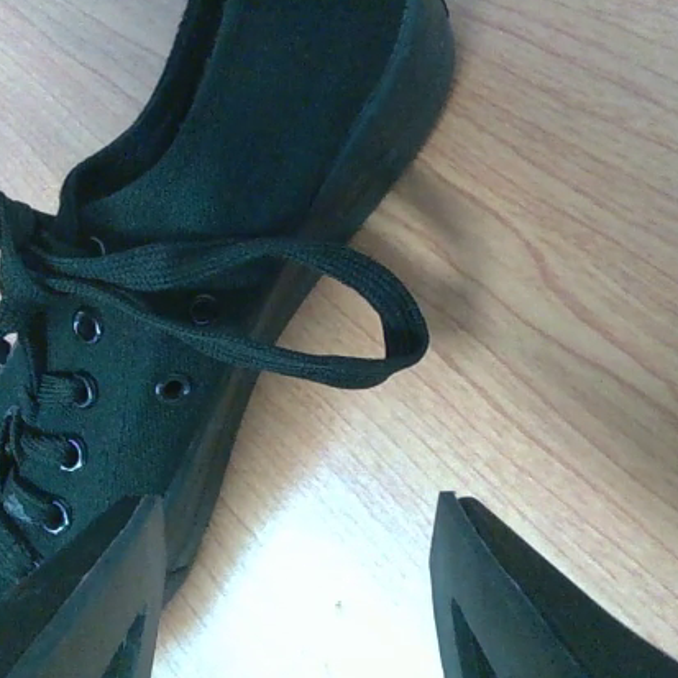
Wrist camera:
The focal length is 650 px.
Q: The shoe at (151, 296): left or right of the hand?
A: left
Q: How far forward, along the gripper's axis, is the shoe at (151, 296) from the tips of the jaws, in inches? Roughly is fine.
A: 2 inches
